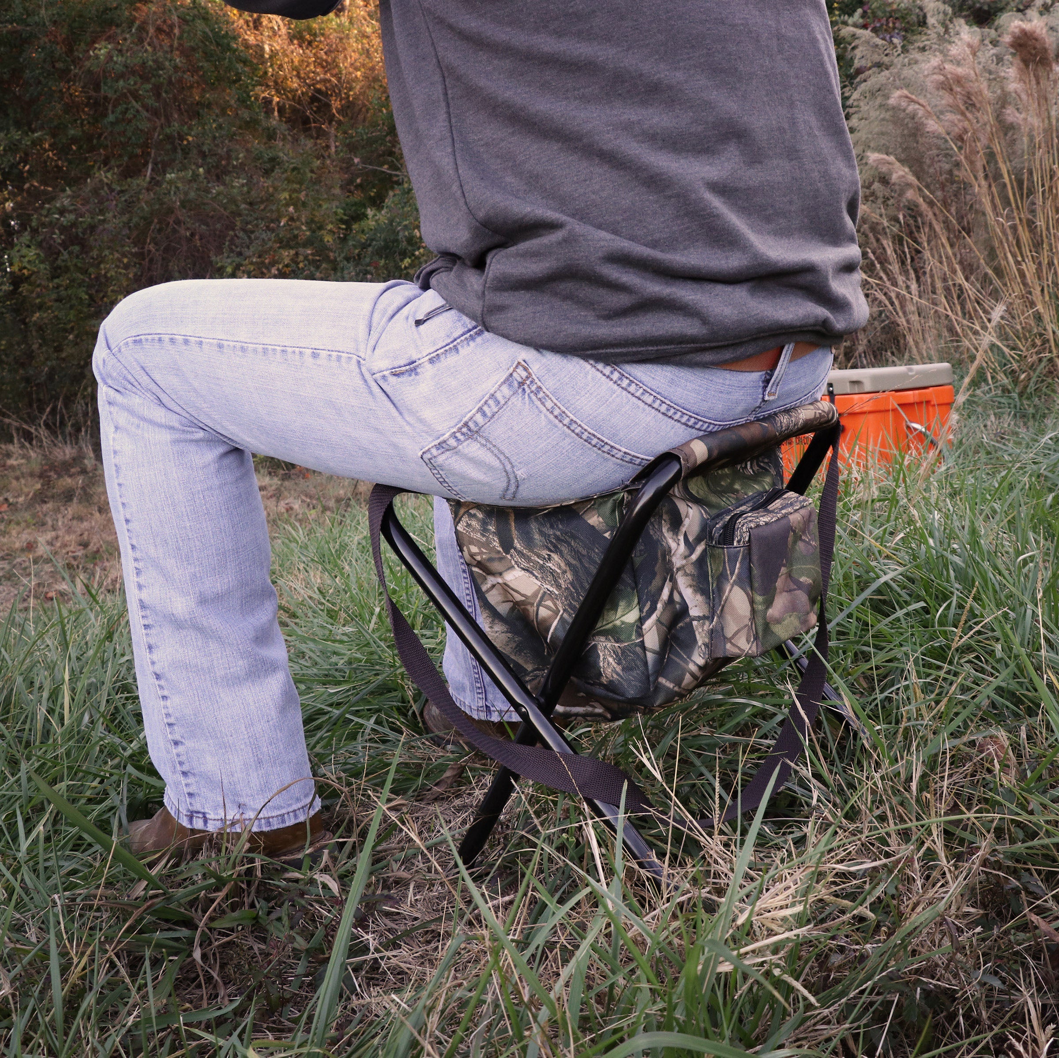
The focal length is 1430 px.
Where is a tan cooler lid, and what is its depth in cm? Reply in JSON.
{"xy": [891, 378], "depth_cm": 244.2}
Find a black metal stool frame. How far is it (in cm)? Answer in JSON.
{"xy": [588, 617], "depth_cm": 122.2}
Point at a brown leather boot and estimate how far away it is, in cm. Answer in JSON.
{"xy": [196, 839], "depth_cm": 138.4}
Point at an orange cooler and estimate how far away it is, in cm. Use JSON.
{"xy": [888, 411], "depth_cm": 246.2}
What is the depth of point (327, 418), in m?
1.254
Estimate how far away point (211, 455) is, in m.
1.319
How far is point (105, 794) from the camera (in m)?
1.591
